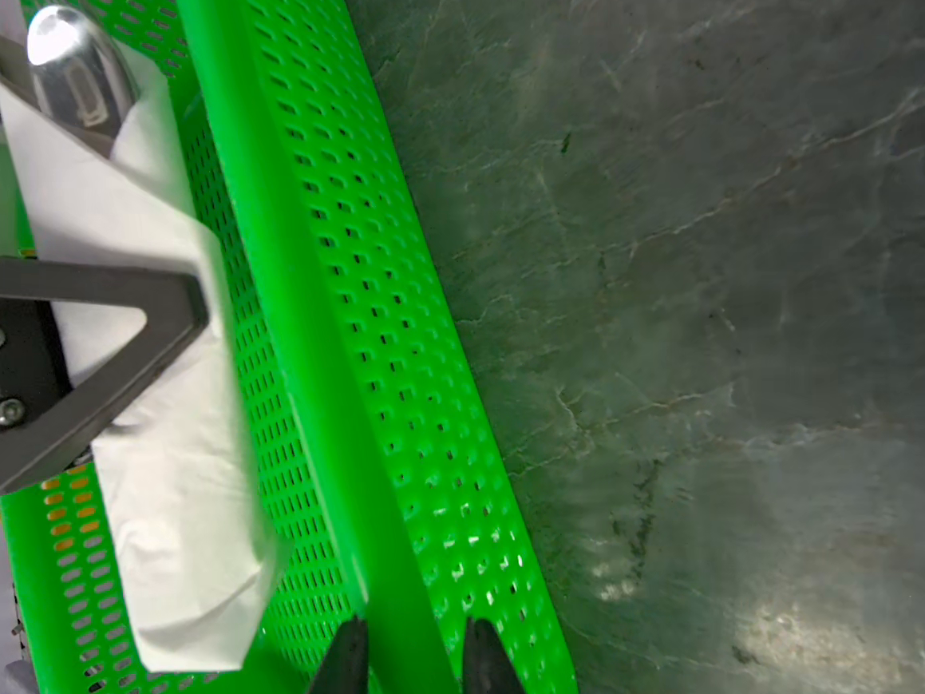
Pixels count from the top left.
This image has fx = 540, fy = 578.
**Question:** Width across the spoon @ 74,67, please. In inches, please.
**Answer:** About 1.4 inches.

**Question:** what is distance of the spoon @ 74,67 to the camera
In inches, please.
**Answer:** About 5.7 inches.

